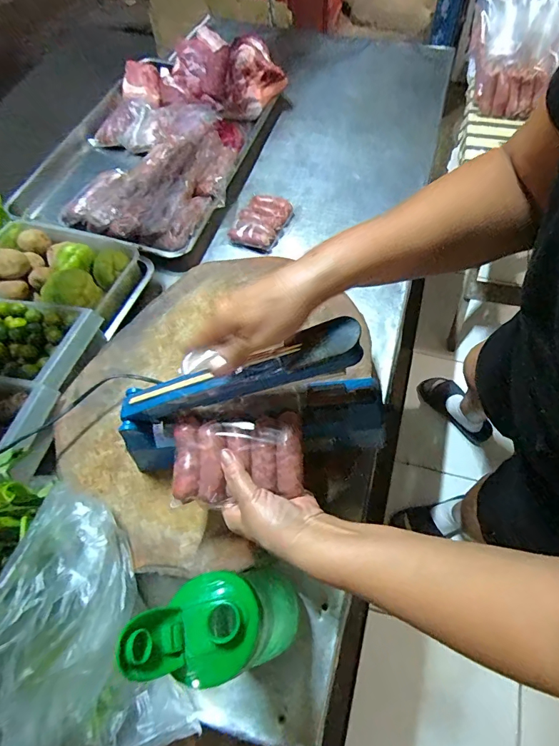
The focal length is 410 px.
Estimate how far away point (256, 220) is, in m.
0.812
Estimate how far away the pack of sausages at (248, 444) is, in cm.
41.5
